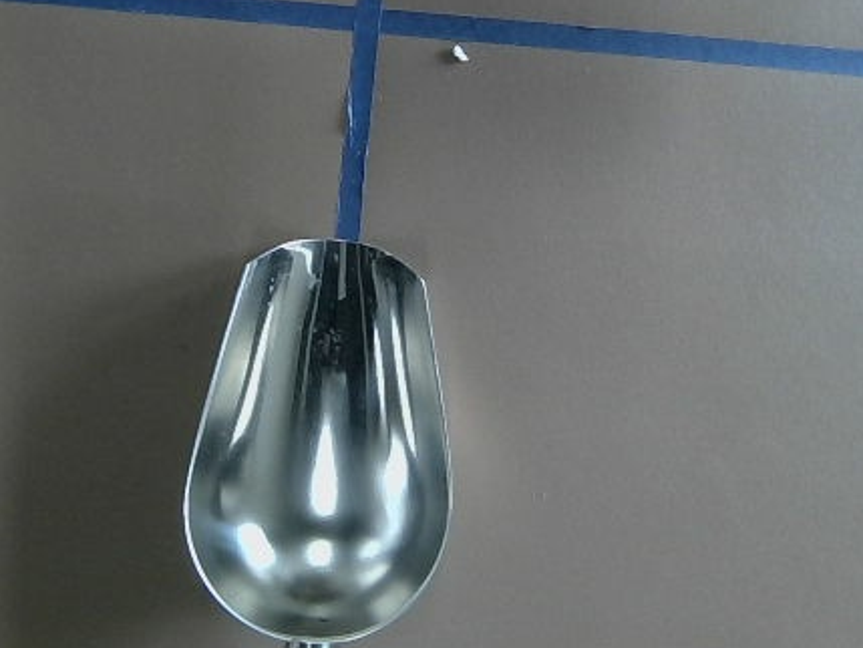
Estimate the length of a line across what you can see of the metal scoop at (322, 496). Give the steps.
Actual size ≈ 9.7 cm
Endpoints: (191, 467), (447, 524)
Apparent size = sqrt((447 - 191)^2 + (524 - 467)^2) = 262 px
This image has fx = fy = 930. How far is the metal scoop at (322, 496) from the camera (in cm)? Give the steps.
Distance = focal length * actual size / apparent size = 930 * 9.7 / 262 = 34.4 cm
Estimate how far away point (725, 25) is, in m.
0.373
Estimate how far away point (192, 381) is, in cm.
37.7
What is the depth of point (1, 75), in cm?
37.5
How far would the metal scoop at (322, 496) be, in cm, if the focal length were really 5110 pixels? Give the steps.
Distance = focal length * actual size / apparent size = 5110 * 9.7 / 262 = 189.2 cm
